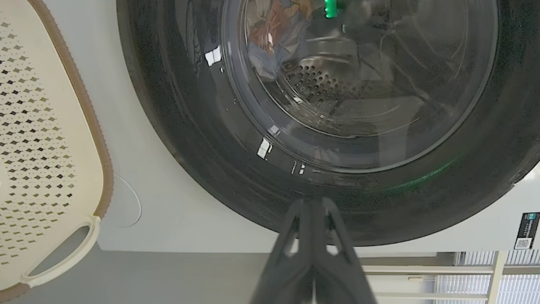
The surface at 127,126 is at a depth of forty-eight centimetres.
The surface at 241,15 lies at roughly forty-one centimetres from the camera.
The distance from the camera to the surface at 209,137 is forty-two centimetres.
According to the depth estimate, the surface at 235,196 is forty-four centimetres from the camera.
